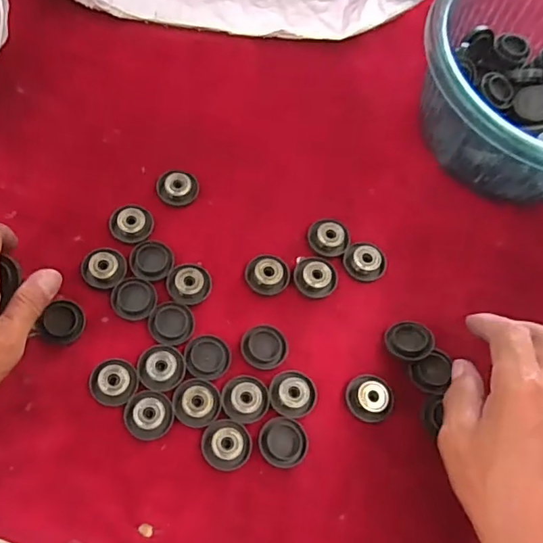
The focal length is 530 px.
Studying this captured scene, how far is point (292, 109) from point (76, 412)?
0.326 meters

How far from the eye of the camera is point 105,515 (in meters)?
0.322

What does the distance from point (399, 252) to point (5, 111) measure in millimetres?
351

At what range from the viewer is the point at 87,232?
408mm

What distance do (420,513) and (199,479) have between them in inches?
5.93

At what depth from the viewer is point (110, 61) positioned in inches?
19.02

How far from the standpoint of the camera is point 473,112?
40.5 centimetres

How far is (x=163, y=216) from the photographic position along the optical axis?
41.6cm

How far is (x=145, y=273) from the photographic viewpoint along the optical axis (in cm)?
39.1

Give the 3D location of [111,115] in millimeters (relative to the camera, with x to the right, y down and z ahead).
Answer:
(-141, -136, 460)

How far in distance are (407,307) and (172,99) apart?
274mm

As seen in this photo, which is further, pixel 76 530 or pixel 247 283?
pixel 247 283

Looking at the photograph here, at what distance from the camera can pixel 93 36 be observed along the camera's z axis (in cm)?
48.8

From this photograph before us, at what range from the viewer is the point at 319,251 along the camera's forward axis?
1.407 ft

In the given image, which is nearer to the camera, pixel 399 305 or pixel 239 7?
pixel 399 305

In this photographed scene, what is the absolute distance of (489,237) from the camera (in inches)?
17.81

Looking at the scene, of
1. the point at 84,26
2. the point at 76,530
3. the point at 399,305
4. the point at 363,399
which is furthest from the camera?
the point at 84,26

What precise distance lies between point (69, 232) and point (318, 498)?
0.889ft

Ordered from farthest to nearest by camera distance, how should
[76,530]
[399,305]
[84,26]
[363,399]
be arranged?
1. [84,26]
2. [399,305]
3. [363,399]
4. [76,530]

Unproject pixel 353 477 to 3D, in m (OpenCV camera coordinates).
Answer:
(0.056, 0.141, 0.360)

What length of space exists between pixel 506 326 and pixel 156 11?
40.0cm

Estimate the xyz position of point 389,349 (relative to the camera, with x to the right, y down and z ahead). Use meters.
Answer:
(0.087, 0.058, 0.399)
